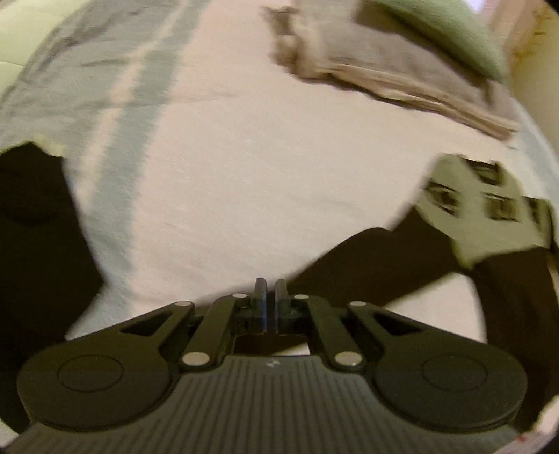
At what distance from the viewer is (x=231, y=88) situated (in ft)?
1.213

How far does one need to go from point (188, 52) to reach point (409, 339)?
1.808 ft

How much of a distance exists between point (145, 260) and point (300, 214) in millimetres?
171

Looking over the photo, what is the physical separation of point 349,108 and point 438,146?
19.8 centimetres

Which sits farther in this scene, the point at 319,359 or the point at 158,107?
the point at 158,107

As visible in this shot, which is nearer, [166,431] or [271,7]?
[166,431]

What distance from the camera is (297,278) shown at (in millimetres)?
255

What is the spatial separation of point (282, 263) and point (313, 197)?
3.61 inches

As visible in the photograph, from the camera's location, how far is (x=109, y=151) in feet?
0.917

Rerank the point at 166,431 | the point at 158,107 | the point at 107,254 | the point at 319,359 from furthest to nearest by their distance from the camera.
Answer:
the point at 158,107 > the point at 107,254 > the point at 319,359 > the point at 166,431

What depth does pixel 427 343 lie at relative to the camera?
6.3cm

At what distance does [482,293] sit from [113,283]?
1.551ft

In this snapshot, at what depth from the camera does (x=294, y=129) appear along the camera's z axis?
0.350m

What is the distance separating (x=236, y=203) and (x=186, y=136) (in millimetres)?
120

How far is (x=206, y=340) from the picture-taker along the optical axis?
0.234 feet

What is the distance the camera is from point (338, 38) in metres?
0.380

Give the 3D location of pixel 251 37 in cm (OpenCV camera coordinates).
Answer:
(-5.2, -43.0, 47.0)

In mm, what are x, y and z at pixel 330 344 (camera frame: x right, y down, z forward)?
(16, 33, 69)

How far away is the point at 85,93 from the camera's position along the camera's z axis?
0.314m

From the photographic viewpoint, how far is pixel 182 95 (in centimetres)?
34.4

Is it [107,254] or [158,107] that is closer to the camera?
[107,254]

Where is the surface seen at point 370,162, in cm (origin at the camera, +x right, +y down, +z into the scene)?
(13.8, -9.6, 35.0)

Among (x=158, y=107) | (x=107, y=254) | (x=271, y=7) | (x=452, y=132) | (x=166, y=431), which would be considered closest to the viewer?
(x=166, y=431)
